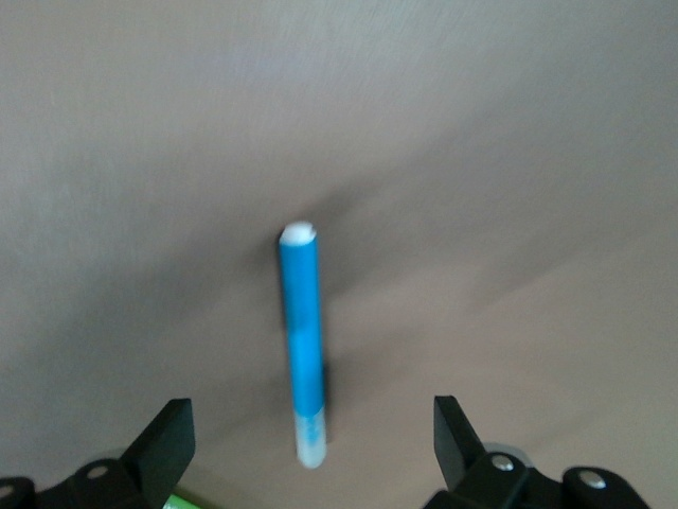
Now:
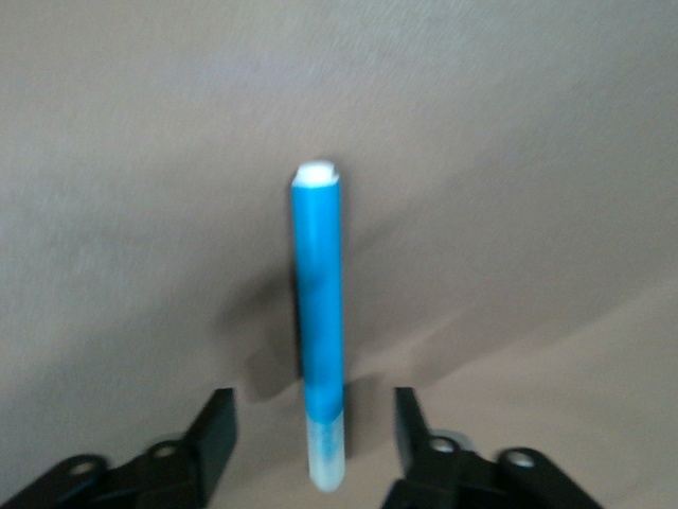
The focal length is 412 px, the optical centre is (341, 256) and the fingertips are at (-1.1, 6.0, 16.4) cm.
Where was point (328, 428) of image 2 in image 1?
[311, 420]
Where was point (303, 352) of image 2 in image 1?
[290, 364]
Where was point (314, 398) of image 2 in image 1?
[299, 398]
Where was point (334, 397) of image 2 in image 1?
[316, 398]
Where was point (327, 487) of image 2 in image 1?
[313, 464]
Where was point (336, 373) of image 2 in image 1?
[317, 381]
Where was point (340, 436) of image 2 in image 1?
[321, 423]
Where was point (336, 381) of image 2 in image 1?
[317, 386]
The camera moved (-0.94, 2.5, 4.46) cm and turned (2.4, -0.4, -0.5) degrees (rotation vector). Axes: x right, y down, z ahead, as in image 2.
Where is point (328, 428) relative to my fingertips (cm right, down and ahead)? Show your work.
In image 1: (311, 420)
Lens distortion: small
Without the rotation = (311, 420) rotated by (-2.4, 0.4, 0.5) degrees = (312, 440)
Shift in x = 312 - 328 = -16 px
Pixels from centre = 312 - 341 = -29 px
Depth = (focal length · move right - pixels from centre · move ahead) / shift = (412 · (-0.94) - (-29) · 4.46) / (-16) = (-387.28 - (-129.34)) / (-16) = -257.94 / (-16) = 16.1 cm
Right of the camera = (x - centre x) · depth / focal length = (328 - 341) · 16.1 / 412 = -0.5 cm
Down from the camera = (y - centre y) · depth / focal length = (428 - 256) · 16.1 / 412 = 6.7 cm
Offset = (right, down, depth) - fingertips = (-0.5, 6.7, 16.1) - (-1.1, 6.0, 16.4) = (0.6, 0.7, -0.3) cm
Between the fingers? yes
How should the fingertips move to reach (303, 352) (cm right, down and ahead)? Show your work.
In image 1: (290, 364)
Lens distortion: small
Without the rotation = (290, 364) rotated by (-2.4, 0.4, 0.5) degrees = (291, 382)
Shift in y = 382 - 352 = 30 px
Pixels from centre = 382 - 256 = 126 px
Depth = (focal length · move down - pixels from centre · move ahead) / shift = (412 · 2.5 - 126 · 4.46) / 30 = (1030 - 561.96) / 30 = 468.04 / 30 = 15.6 cm
Right of the camera = (x - centre x) · depth / focal length = (303 - 341) · 15.6 / 412 = -1.4 cm
Down from the camera = (y - centre y) · depth / focal length = (352 - 256) · 15.6 / 412 = 3.6 cm
Offset = (right, down, depth) - fingertips = (-1.4, 3.6, 15.6) - (-1.1, 6.0, 16.4) = (-0.3, -2.4, -0.8) cm
Between the fingers? no
